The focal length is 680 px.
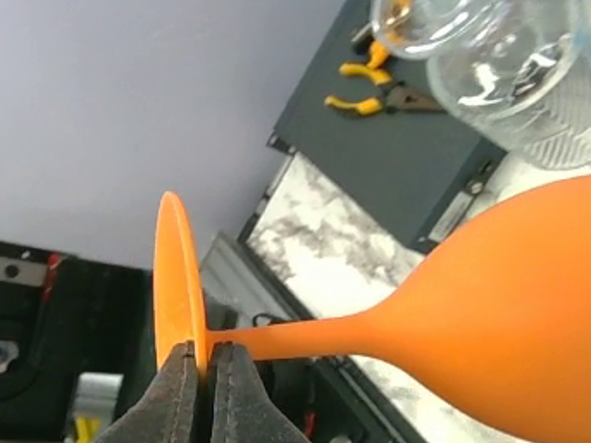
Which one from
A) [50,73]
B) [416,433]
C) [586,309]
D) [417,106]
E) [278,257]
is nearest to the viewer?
[586,309]

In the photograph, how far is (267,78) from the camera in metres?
0.86

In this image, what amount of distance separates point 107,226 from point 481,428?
0.52 meters

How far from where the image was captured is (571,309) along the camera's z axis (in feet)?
0.52

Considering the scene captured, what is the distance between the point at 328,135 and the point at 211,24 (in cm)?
19.2

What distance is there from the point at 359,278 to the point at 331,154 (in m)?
0.14

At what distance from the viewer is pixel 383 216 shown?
661 millimetres

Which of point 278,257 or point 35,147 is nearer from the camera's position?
point 35,147

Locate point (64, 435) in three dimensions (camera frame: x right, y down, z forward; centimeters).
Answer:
(-10.4, 9.6, 29.0)

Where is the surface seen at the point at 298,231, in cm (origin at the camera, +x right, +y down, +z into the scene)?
(0.3, 1.3, 82.1)

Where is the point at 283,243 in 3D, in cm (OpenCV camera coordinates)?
(-1.6, 2.8, 83.5)

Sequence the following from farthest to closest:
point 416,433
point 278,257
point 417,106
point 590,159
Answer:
point 278,257
point 417,106
point 416,433
point 590,159

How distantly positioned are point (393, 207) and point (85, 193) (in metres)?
0.39

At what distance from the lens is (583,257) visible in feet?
0.53

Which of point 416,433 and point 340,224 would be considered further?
point 340,224

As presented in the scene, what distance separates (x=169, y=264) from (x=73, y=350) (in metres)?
0.14

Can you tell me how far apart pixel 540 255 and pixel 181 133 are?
2.339ft

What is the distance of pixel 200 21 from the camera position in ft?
2.58

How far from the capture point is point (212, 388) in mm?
118

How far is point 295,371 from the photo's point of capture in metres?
0.70

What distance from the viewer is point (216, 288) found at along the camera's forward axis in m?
0.92

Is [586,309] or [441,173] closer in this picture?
[586,309]

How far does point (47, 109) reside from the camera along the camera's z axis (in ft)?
2.45
